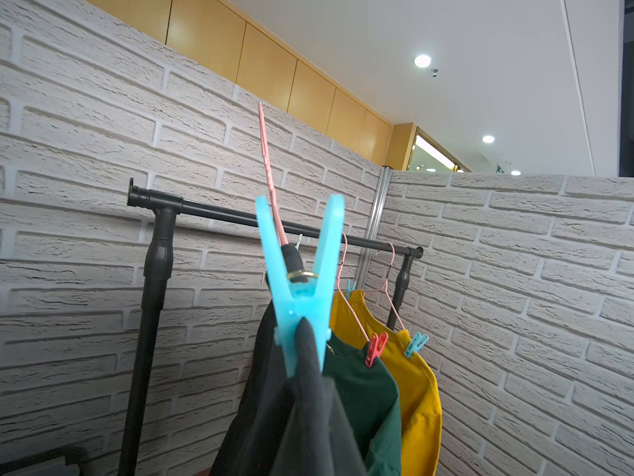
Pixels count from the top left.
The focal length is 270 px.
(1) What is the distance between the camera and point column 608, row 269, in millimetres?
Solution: The depth is 559 mm.
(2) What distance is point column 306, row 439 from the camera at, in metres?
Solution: Somewhere near 0.060 m.
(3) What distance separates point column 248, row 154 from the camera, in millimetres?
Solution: It's roughly 660 mm from the lens.
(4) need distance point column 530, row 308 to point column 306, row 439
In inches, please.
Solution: I get 31.5 in.
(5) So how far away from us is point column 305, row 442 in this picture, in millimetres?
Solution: It's roughly 60 mm from the lens.
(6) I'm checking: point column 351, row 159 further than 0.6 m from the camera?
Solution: yes
